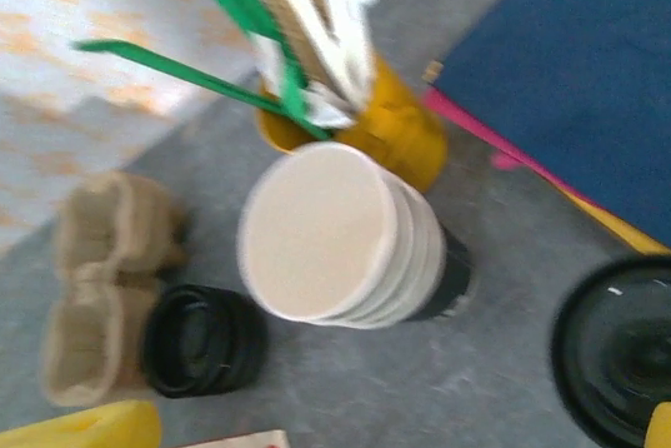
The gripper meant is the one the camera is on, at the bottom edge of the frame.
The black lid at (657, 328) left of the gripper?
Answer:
No.
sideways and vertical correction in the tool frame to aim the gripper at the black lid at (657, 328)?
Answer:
Go 10.5 cm right and 4.7 cm down.
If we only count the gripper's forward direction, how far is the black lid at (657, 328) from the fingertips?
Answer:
The black lid at (657, 328) is 9.7 cm ahead.
